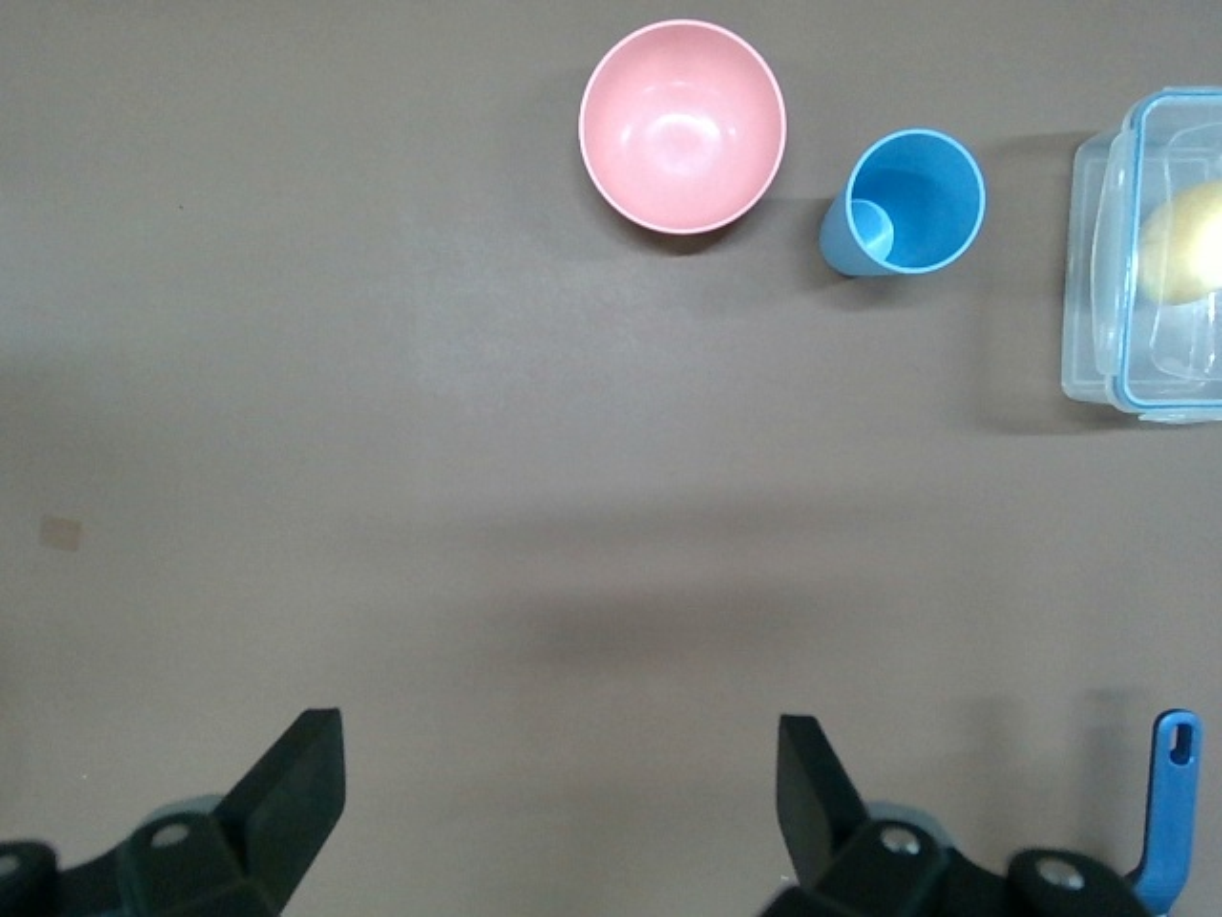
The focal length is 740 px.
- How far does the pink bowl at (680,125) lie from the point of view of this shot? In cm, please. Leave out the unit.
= 52.0
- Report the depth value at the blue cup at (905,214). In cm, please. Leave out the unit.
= 51.6
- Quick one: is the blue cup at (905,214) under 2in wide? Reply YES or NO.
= NO.
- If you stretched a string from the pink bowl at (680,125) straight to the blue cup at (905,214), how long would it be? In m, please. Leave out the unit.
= 0.171
